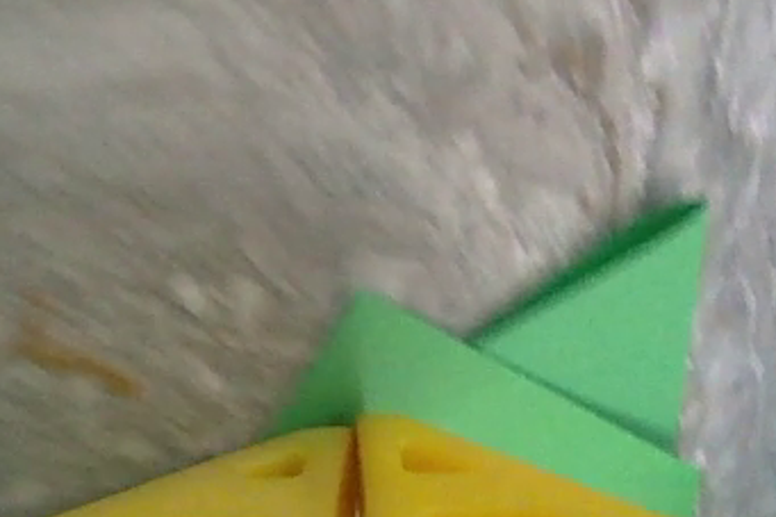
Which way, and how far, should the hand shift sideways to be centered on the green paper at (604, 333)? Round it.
right 3cm
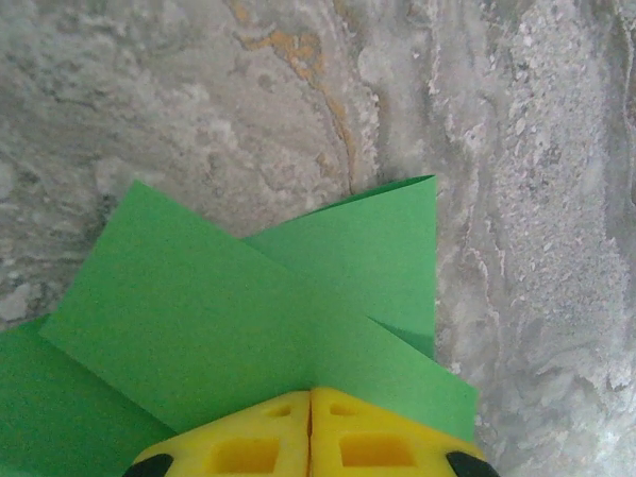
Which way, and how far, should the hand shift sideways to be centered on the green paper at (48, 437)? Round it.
left 4cm
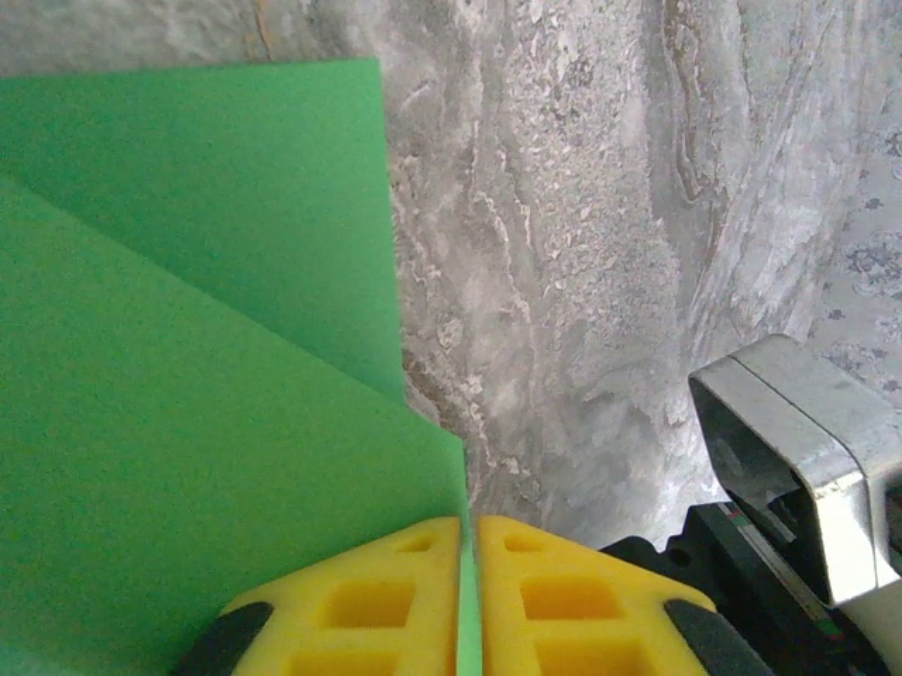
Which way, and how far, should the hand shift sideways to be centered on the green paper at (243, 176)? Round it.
left 3cm
